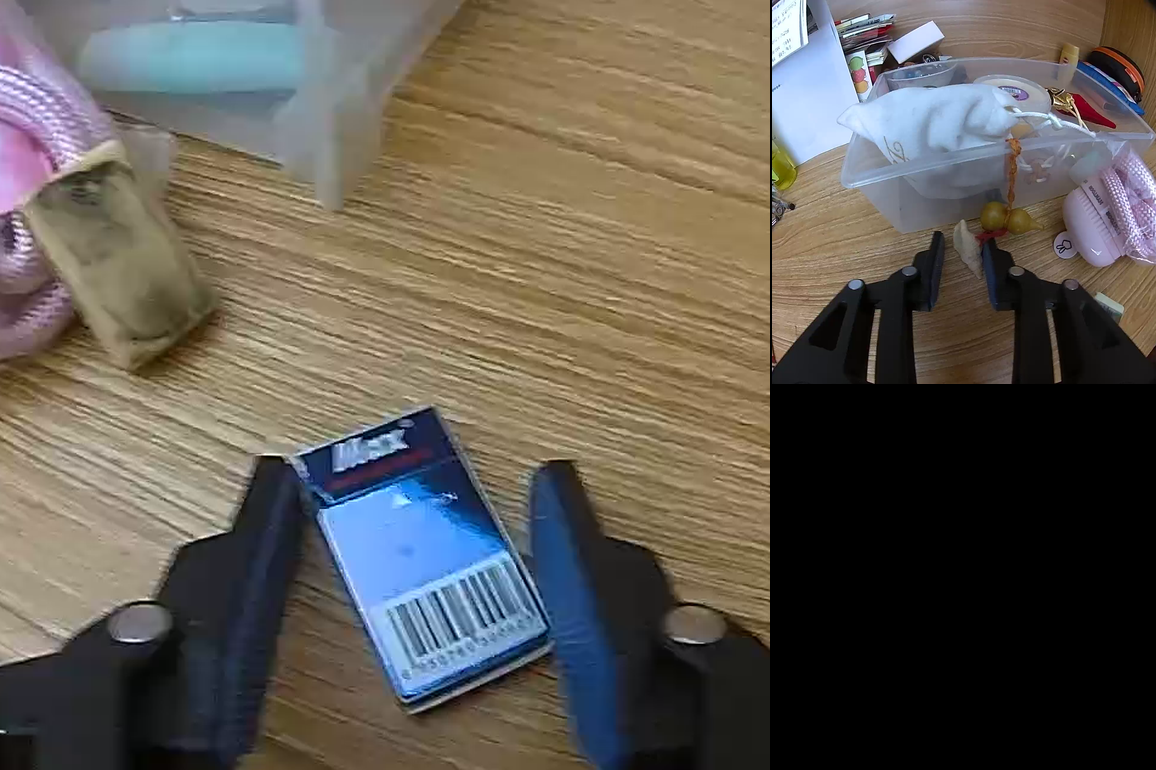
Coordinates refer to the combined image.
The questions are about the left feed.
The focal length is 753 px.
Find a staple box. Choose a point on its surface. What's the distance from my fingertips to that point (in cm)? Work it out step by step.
Where the fingertips would meet: at (416, 507), depth ≈ 12.9 cm
Staple box: at (422, 561), depth ≈ 11.7 cm
Forward = object depth − fingertip depth = 11.7 − 12.9 = -1.2 cm
Right of the fingertips ≈ 0.1 cm
Down from the fingertips ≈ 0.6 cm
Distance = √(forward² + right² + down²) = √((-1.2)² + 0.1² + 0.6²) = 1.3 cm
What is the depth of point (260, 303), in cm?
15.7
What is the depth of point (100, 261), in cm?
13.4
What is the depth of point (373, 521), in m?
0.122
